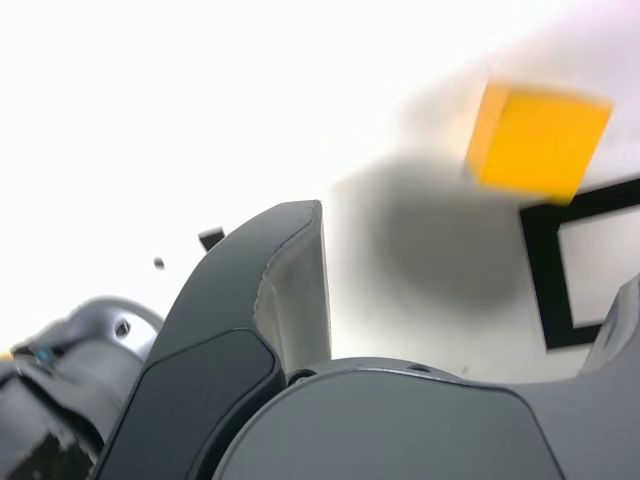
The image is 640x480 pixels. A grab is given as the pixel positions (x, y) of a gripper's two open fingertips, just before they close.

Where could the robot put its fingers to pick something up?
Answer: [[485, 64], [534, 198]]

